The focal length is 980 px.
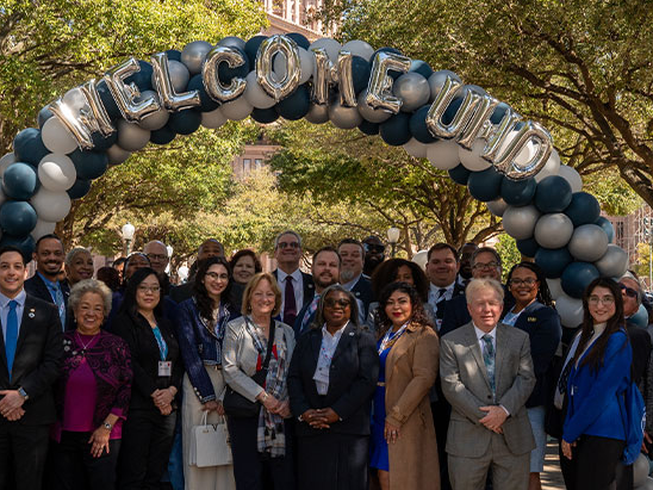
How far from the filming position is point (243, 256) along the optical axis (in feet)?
28.8

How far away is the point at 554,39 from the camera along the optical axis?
16.8 m

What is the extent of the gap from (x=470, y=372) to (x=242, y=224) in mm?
42992

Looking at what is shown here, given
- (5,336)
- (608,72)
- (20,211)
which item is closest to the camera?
(5,336)

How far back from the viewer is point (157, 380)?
22.8ft

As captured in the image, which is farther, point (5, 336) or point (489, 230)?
point (489, 230)

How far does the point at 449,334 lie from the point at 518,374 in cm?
53

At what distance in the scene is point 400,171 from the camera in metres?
30.6

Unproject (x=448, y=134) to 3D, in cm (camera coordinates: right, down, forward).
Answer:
(102, -93, 831)

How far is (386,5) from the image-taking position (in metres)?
17.7

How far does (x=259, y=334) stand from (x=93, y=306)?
47.3 inches

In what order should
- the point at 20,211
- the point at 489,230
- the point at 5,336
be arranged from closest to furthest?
1. the point at 5,336
2. the point at 20,211
3. the point at 489,230

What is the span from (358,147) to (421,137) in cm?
1766

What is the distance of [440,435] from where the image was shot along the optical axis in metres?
7.66

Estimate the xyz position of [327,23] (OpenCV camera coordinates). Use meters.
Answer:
(0.01, -4.66, 20.63)

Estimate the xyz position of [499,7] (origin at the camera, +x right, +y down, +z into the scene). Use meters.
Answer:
(2.77, -3.80, 15.81)

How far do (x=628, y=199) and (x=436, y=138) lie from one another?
1135 inches

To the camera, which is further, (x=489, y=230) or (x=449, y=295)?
(x=489, y=230)

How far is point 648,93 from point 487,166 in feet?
33.6

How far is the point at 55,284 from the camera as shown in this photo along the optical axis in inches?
305

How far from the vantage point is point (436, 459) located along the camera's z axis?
22.9 feet

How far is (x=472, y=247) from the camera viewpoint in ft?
34.4

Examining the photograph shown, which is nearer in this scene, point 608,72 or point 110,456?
point 110,456
